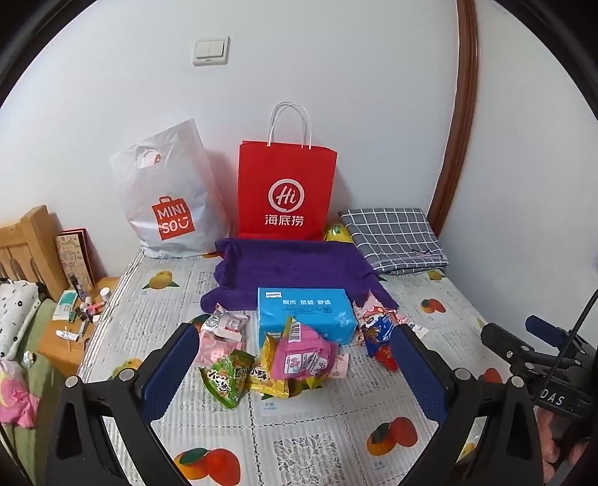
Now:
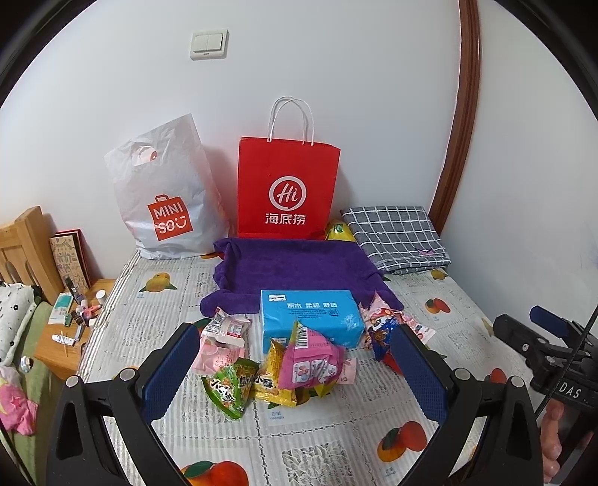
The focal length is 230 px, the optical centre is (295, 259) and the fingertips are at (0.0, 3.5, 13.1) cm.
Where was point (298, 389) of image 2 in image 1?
[291, 381]
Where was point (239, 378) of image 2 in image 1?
[234, 368]
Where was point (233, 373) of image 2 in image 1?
[229, 363]
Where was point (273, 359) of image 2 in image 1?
[267, 351]
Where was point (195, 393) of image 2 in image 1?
[193, 384]
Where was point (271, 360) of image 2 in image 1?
[266, 353]
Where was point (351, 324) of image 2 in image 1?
[344, 321]
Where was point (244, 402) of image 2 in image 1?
[239, 392]
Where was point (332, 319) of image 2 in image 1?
[326, 316]
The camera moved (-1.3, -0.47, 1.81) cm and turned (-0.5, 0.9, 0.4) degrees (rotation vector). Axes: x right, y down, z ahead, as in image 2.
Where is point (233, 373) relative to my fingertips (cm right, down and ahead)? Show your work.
Same point in image 1: (229, 363)
Lens distortion: too large to triangulate
Estimated depth ~ 23.6 cm
Right of the camera ~ -7.1 cm
Down from the camera ~ 13.1 cm
Offset = (right, down, depth) - fingertips = (-7.1, 13.1, 23.6) - (0.0, 3.5, 13.1) = (-7.1, 9.6, 10.5) cm
Between the fingers? no
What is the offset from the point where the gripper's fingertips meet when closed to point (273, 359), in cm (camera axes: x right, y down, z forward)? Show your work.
Same point in image 1: (267, 351)
Lens distortion: small
Without the rotation = (267, 351) rotated by (0.5, -0.9, -0.4) degrees = (264, 349)
Shift in y = 349 - 359 = -10 px
Pixels from centre = 349 - 259 = 90 px
Depth = (focal length * move down - pixels from centre * move ahead) / shift = (230 * (-0.47) - 90 * 1.81) / (-10) = (-108.1 - 162.9) / (-10) = -271 / (-10) = 27.1 cm
Right of the camera ~ -2.8 cm
Down from the camera ~ 12.5 cm
Offset = (right, down, depth) - fingertips = (-2.8, 12.5, 27.1) - (0.0, 3.5, 13.1) = (-2.8, 9.0, 14.0) cm
Between the fingers? no
